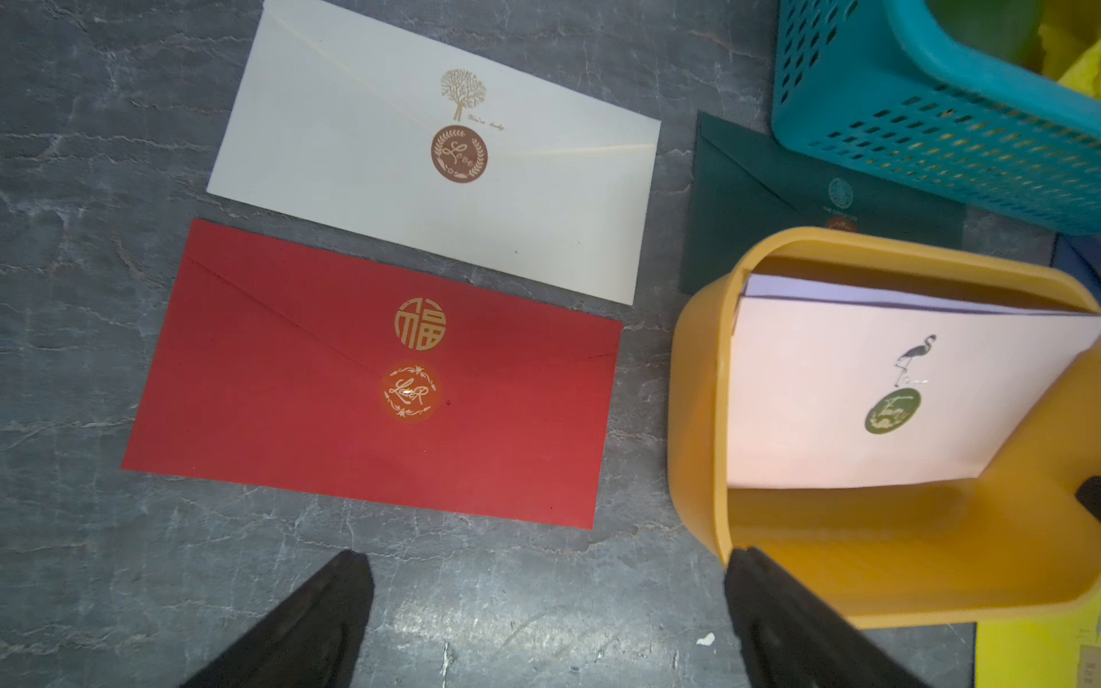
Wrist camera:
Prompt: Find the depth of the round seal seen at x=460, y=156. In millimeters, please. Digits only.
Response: 210

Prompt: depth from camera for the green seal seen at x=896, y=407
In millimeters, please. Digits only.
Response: 201

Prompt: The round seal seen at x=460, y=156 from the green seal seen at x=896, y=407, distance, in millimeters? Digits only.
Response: 262

